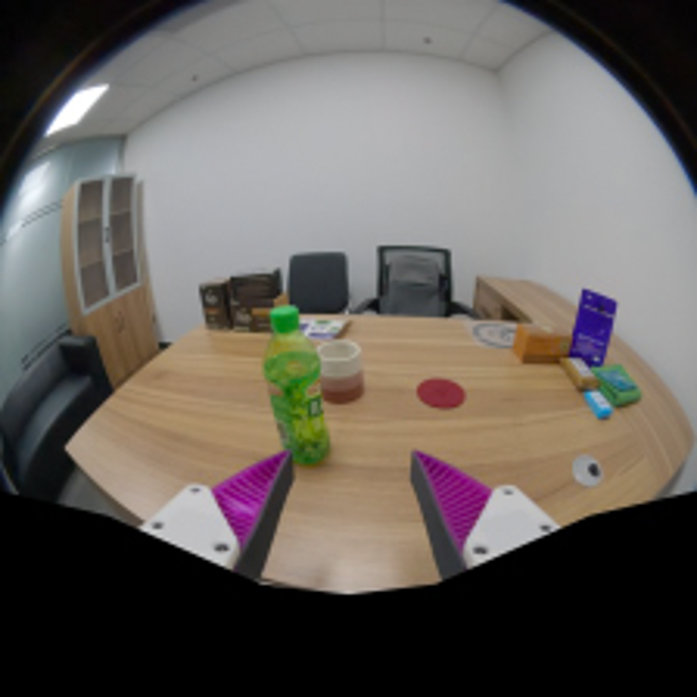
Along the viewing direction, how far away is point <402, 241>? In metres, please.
1.704 m.
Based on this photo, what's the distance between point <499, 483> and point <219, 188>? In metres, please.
2.276 m.
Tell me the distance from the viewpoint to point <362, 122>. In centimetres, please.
134.9 cm.
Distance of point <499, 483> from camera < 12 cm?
Nope.
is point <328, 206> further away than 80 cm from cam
Yep.
